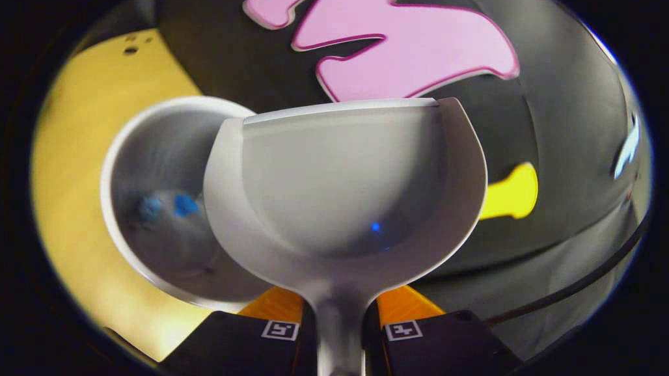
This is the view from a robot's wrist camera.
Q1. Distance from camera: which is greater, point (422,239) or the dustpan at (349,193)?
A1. dustpan at (349,193)

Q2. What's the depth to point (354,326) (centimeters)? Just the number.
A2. 8.2

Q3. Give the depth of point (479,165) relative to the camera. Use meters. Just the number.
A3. 0.118

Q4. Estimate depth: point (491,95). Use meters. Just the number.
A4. 0.211

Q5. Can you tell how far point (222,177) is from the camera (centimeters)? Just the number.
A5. 14.3

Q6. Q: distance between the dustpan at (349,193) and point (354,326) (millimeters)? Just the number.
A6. 103

